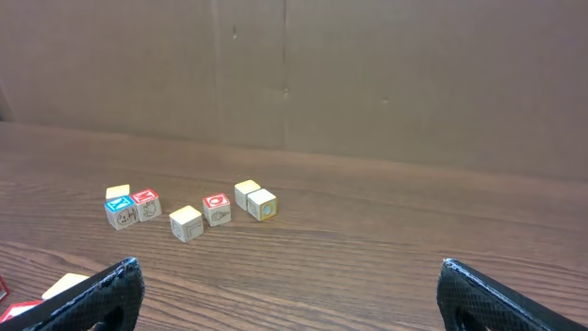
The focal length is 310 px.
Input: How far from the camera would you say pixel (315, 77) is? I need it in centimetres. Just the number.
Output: 58.4
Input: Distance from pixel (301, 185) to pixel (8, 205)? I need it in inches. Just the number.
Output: 17.6
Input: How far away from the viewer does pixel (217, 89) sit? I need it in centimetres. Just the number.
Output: 64.0
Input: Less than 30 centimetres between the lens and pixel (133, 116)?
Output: No
